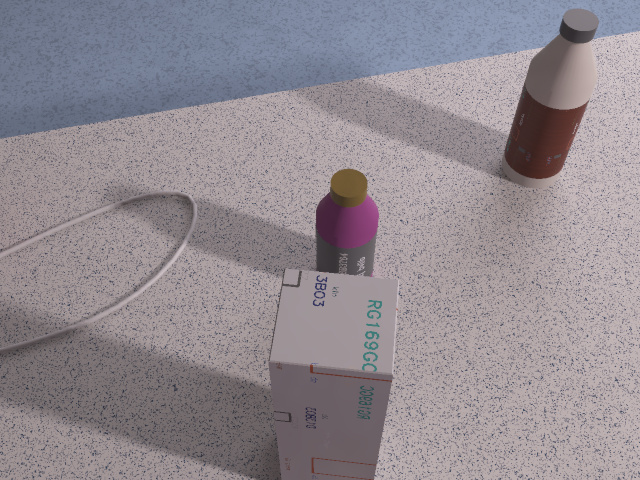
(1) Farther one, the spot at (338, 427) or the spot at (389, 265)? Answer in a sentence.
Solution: The spot at (389, 265) lies farther out.
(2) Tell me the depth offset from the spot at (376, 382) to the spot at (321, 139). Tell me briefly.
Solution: 0.390m behind.
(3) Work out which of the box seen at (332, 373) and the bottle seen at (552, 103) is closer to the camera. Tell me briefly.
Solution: Looks like the box.
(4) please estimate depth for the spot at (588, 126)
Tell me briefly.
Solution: 0.837m from the camera.
